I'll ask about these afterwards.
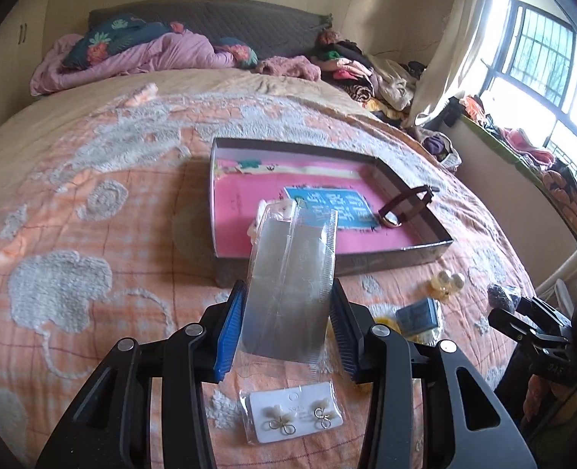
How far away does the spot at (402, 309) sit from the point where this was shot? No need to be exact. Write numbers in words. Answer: Twenty-one centimetres.
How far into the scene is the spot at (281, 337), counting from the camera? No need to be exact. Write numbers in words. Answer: Ten centimetres.
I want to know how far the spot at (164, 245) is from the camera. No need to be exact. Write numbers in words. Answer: Twenty centimetres.
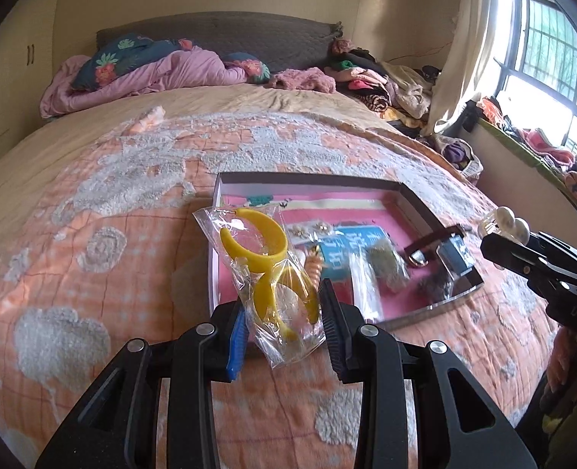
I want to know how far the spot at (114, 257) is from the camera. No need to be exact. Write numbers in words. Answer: Twenty-one centimetres.
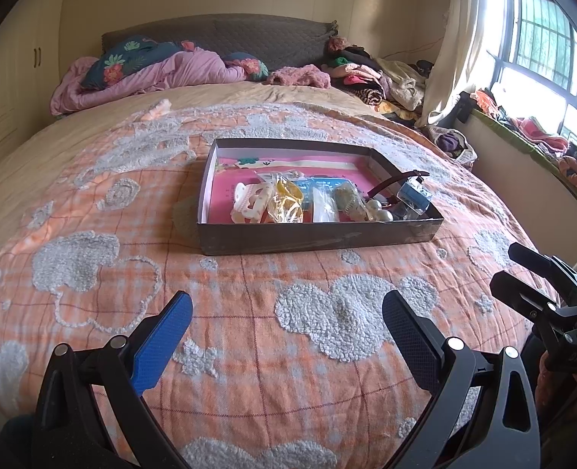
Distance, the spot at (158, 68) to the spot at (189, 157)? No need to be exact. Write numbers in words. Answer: One hundred twenty centimetres.
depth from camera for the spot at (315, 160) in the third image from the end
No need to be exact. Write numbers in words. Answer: Thirty-eight centimetres.
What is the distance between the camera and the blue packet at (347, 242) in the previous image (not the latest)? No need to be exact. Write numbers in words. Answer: Twenty-eight centimetres.
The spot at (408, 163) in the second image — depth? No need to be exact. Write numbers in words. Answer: Fifty-six centimetres.
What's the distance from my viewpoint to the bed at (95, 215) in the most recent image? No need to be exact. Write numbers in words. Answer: Twenty-four centimetres.
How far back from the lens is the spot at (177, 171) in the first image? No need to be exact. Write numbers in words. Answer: Twenty-nine centimetres.
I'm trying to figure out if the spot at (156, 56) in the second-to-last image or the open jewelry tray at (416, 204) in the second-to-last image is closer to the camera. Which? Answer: The open jewelry tray at (416, 204) in the second-to-last image.
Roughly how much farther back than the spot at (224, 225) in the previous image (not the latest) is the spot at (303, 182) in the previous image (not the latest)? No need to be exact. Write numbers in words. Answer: Twenty-two centimetres.
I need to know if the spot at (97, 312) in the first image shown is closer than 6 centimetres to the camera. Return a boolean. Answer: False
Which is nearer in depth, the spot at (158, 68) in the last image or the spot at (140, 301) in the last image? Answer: The spot at (140, 301) in the last image.
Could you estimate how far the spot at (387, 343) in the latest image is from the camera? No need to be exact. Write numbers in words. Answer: Eighteen centimetres.
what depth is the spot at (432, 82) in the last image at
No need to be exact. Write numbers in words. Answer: One hundred thirty centimetres.
